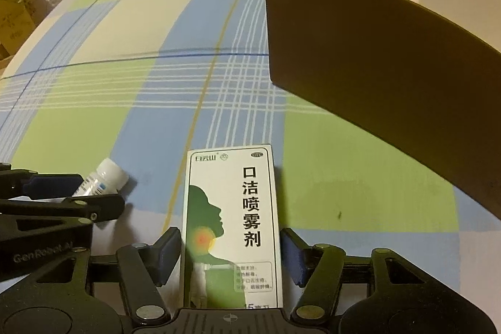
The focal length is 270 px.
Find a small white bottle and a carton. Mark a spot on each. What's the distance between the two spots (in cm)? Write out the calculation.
Small white bottle: pixel (109, 178), depth ~ 18.7 cm
Carton: pixel (231, 260), depth ~ 12.4 cm
Difference across the image ~ 9.6 cm
Depth difference = 18.7 - 12.4 = 6.3 cm
Distance = sqrt(difference across the image**2 + depth difference**2) = sqrt(9.6**2 + 6.3**2) = 11.5 cm
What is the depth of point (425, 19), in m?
0.100
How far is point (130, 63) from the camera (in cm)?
28.6
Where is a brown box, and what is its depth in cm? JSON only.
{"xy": [428, 76], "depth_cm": 12.6}
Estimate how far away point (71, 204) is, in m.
0.140
